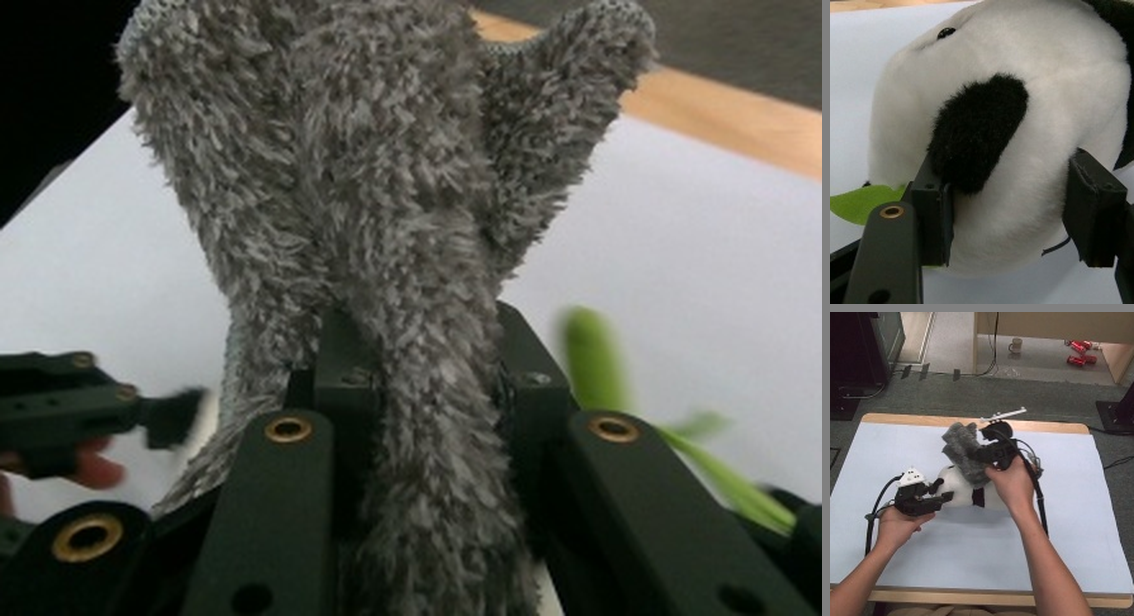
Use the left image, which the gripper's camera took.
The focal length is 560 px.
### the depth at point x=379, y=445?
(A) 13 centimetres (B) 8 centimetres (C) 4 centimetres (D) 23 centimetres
B

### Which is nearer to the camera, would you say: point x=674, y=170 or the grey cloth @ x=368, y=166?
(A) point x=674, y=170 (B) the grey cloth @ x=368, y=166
B

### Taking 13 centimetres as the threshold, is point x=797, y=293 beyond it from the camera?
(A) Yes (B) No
A

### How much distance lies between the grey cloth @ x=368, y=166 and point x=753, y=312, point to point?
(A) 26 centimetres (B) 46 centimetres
A

